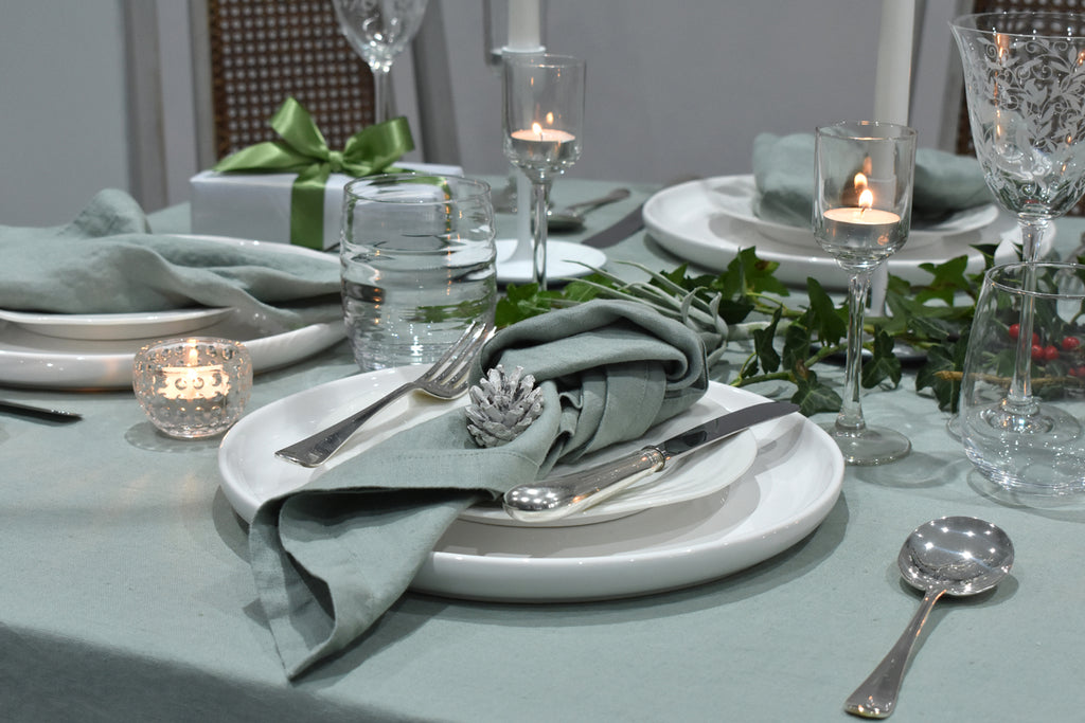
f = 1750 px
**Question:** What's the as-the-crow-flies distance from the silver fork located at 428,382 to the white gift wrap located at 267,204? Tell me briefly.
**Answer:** Looks like 42.8 cm.

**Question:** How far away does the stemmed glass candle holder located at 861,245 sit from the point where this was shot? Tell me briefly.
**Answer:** Roughly 85.7 cm from the viewpoint.

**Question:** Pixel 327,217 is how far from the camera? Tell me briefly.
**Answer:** Somewhere near 127.4 cm.

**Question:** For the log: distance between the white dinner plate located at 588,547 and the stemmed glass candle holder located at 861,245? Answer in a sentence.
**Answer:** The distance is about 21.5 cm.

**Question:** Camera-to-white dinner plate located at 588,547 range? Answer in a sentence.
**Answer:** I'd estimate 76.4 cm.

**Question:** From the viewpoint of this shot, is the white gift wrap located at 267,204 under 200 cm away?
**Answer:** yes

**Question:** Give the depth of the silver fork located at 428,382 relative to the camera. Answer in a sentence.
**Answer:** It's 91.0 cm away.

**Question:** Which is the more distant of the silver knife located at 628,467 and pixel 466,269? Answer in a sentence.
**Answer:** I think pixel 466,269.

